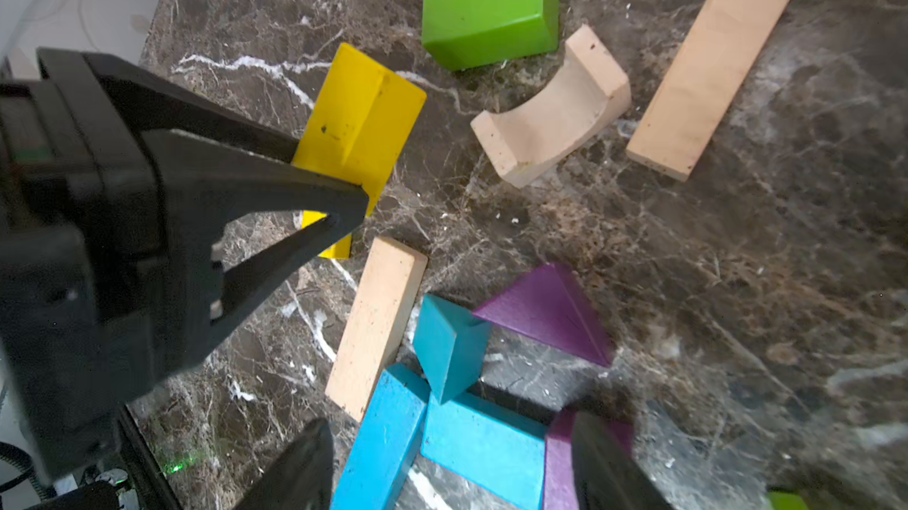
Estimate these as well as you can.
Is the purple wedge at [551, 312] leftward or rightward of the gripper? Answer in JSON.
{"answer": "right"}

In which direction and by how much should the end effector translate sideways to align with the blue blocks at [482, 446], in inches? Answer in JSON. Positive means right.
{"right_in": 0.5}

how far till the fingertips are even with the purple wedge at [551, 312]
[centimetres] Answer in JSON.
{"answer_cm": 5.3}

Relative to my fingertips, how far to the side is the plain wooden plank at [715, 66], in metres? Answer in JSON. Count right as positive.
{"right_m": 0.097}

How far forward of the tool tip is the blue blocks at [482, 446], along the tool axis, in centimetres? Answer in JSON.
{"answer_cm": 4.6}

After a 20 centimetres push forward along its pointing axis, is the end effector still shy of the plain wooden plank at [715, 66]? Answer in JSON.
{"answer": false}

